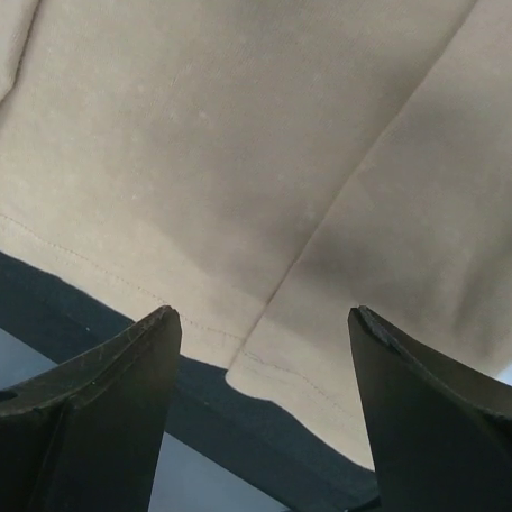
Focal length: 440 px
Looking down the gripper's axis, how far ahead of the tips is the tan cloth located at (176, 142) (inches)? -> About 1.6 inches.
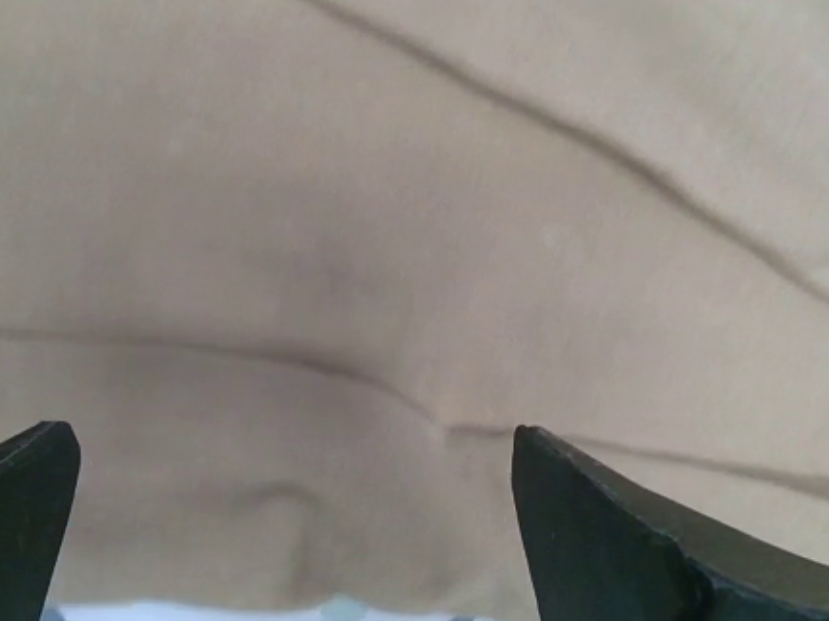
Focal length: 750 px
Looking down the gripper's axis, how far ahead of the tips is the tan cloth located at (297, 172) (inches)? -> About 2.9 inches.
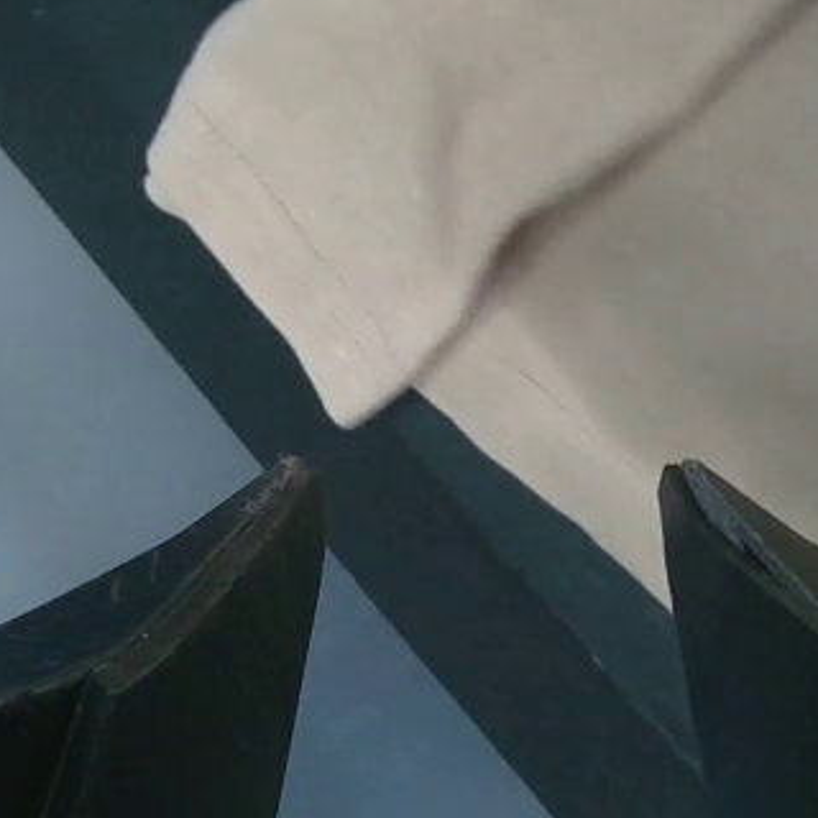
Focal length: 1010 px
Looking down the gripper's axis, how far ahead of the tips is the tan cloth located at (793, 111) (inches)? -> About 1.8 inches.
